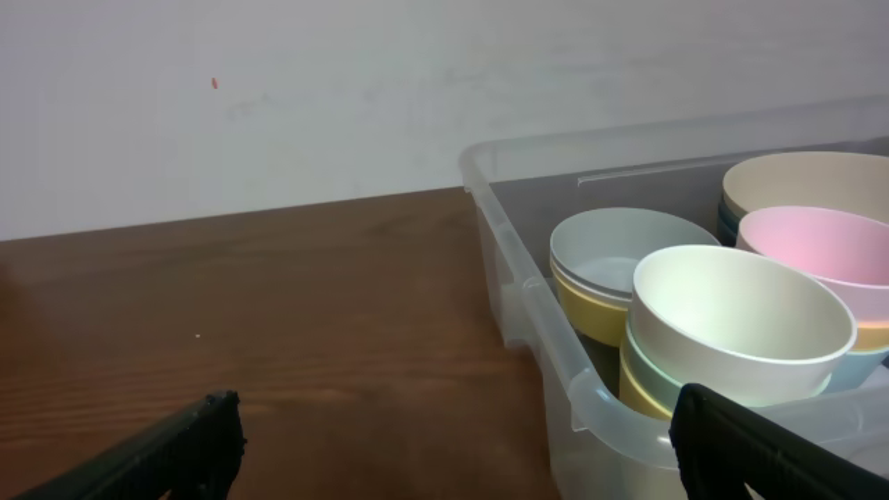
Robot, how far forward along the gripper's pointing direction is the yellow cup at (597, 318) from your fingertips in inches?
The yellow cup at (597, 318) is 7.2 inches ahead.
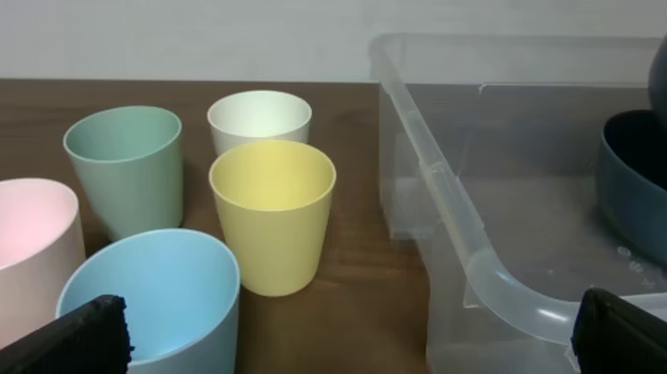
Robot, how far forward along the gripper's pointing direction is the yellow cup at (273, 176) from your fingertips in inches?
The yellow cup at (273, 176) is 8.5 inches ahead.
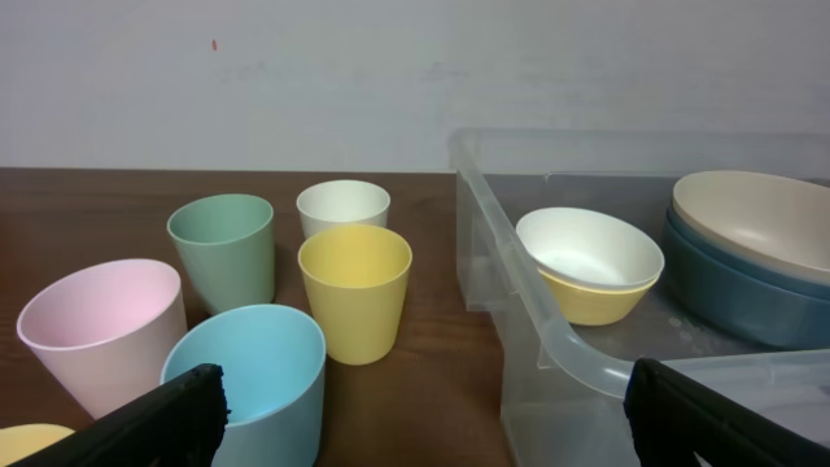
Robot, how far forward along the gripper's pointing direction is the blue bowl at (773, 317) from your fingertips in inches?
The blue bowl at (773, 317) is 6.7 inches ahead.
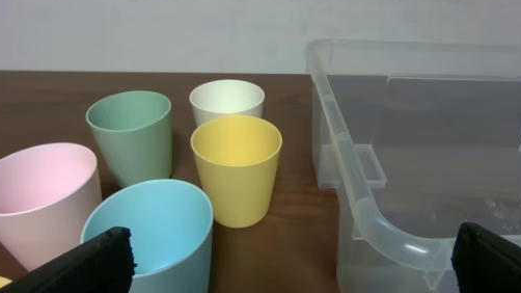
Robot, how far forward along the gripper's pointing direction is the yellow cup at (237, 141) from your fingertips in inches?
The yellow cup at (237, 141) is 8.5 inches ahead.
